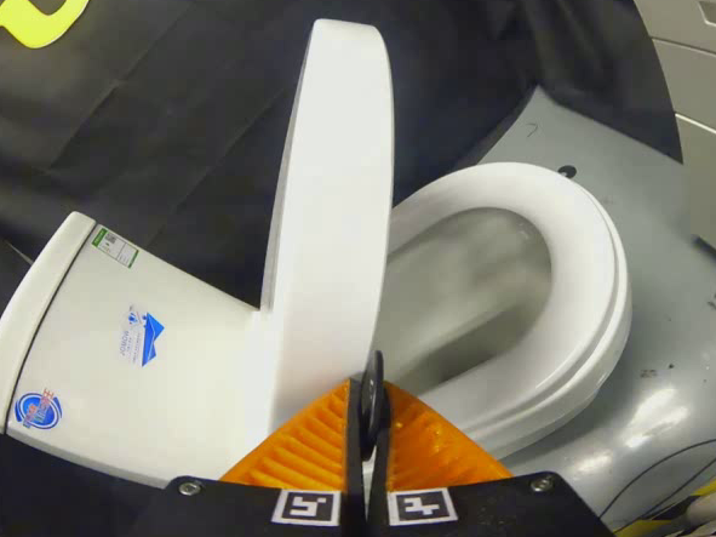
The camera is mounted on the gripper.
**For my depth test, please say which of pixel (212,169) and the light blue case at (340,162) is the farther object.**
There isn't a light blue case in this view.

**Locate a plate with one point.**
I don't see any plate in this image.

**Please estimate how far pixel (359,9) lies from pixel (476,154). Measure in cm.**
approximately 62.2cm

